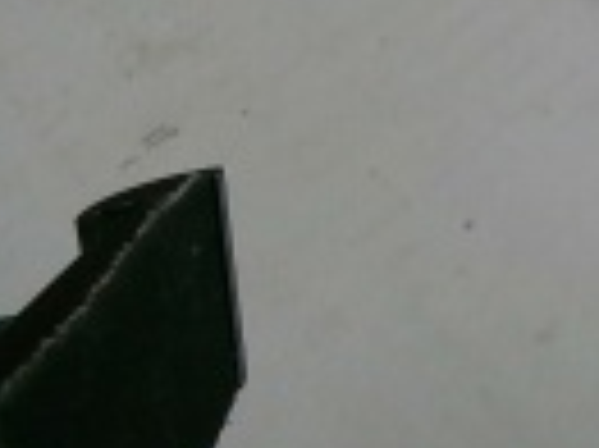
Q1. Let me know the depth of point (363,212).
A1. 0.216 m

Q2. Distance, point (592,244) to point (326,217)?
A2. 0.058 m

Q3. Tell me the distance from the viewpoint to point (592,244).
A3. 0.193 m

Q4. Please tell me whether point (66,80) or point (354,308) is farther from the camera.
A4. Point (66,80)

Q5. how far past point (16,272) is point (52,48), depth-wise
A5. 0.050 m

